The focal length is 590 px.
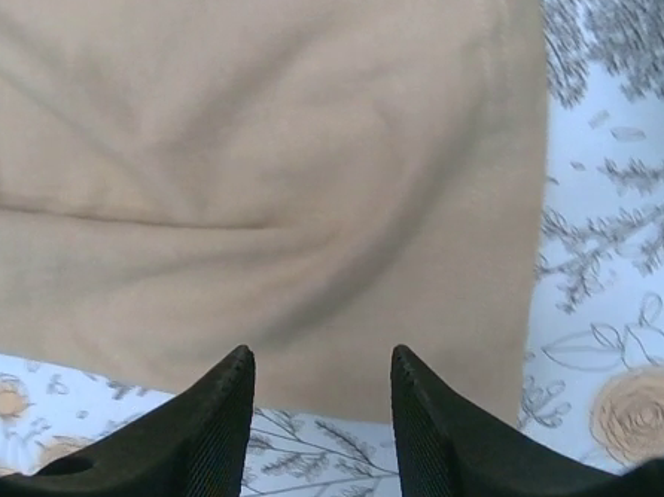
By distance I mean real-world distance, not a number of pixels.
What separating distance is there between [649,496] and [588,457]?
192 millimetres

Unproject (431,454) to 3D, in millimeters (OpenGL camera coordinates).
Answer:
(15, -32, -89)

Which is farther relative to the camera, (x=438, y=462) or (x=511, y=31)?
(x=511, y=31)

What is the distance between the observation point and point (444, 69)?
176 millimetres

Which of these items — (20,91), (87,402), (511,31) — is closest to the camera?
(511,31)

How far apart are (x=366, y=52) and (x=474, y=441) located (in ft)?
0.416

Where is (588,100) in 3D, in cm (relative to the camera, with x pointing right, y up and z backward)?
(7.5, 4.3, -17.4)

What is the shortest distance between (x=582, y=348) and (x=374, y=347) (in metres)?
0.069

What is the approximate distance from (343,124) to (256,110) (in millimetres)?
27

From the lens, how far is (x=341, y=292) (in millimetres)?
195

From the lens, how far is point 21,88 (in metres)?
0.191

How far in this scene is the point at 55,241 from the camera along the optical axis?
19.5cm

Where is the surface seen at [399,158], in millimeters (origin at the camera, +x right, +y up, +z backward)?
(21, 28, -183)

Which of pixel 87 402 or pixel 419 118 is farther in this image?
pixel 87 402

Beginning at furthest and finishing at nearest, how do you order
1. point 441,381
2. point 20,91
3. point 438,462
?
point 20,91, point 441,381, point 438,462

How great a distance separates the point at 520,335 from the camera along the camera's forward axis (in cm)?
19.3

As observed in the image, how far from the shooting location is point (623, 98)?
0.172 meters

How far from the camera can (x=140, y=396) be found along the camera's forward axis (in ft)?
0.716

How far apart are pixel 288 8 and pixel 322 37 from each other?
0.043ft

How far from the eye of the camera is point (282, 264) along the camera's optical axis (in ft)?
0.645

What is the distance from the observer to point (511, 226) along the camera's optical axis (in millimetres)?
185

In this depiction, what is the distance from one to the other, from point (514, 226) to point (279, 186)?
0.076m

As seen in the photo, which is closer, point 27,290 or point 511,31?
point 511,31
